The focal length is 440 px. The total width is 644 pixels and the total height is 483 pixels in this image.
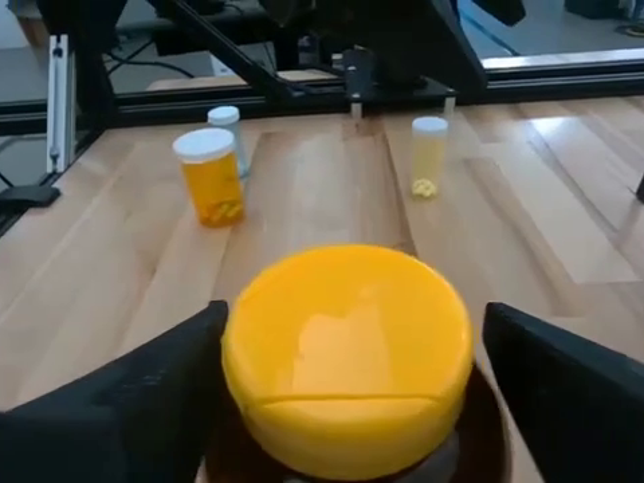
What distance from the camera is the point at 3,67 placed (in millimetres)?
3671

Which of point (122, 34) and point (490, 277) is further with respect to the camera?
point (122, 34)

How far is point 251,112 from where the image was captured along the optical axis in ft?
1.714

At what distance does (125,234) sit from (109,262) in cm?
3.5

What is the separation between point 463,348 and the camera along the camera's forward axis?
7.5cm

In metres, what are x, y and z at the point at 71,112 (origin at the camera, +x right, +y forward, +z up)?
(-0.271, 0.470, 0.140)

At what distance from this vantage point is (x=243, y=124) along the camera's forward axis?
1.685 feet

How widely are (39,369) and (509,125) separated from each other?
46.6 centimetres

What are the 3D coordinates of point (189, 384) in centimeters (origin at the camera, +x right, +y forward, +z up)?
(-2.4, 8.0, -2.6)

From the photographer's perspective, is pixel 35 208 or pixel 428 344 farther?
pixel 35 208

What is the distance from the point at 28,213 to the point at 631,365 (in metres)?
0.446

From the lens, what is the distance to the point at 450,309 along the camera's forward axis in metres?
0.082

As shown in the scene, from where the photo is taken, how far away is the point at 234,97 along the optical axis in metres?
0.543

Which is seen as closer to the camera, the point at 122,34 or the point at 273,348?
the point at 273,348

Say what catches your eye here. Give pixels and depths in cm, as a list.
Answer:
- yellow cap (348, 352): 7.5 cm

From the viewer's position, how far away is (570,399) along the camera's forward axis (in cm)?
7.5

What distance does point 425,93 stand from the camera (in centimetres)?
49.7

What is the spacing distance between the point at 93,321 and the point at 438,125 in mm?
275
